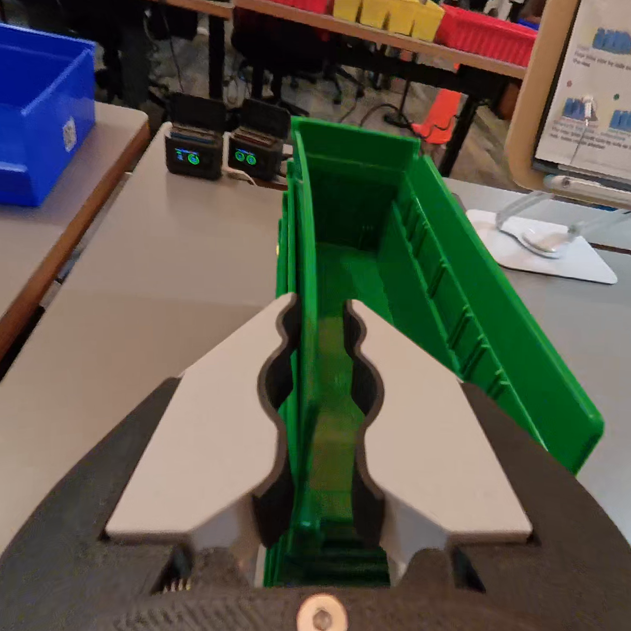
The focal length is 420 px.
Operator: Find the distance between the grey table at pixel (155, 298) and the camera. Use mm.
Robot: 427 mm.
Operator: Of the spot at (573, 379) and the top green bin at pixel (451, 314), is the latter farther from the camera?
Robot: Yes.
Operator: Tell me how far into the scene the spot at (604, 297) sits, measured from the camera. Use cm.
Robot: 60.7 cm.
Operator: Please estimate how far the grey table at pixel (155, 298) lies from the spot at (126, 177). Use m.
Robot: 0.301 m.
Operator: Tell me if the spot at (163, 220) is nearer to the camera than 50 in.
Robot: Yes.
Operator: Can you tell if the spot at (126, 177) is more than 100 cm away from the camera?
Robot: No.
